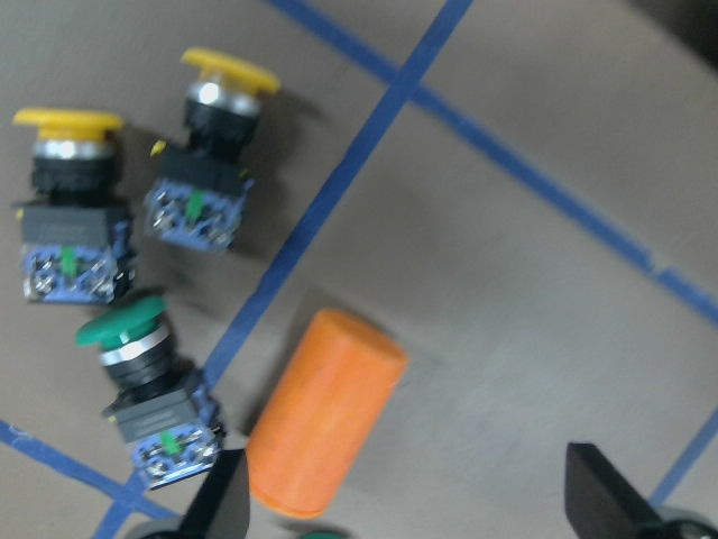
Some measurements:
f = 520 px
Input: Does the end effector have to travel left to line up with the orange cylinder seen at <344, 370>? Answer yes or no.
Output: Yes.
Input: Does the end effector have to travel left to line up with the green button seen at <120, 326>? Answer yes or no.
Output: Yes.
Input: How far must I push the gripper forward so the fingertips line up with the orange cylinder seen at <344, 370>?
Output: 5.5 centimeters.
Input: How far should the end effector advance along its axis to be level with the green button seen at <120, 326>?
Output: 5.4 centimeters.
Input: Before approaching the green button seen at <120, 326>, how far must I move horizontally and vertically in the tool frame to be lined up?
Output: 11.1 centimeters to the left; 2.9 centimeters up.
